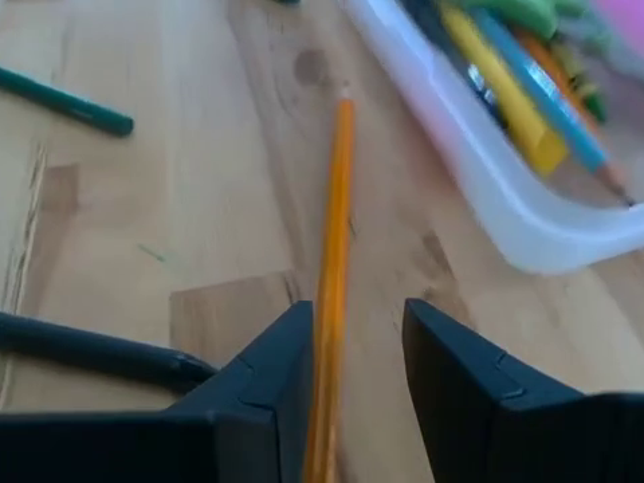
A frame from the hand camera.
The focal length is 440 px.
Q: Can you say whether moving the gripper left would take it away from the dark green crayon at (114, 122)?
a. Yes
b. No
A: b
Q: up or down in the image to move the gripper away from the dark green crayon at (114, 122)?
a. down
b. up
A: a
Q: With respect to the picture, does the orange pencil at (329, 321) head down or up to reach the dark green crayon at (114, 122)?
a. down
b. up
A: b
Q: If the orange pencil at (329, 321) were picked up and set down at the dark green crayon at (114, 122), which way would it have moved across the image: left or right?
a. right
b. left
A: b
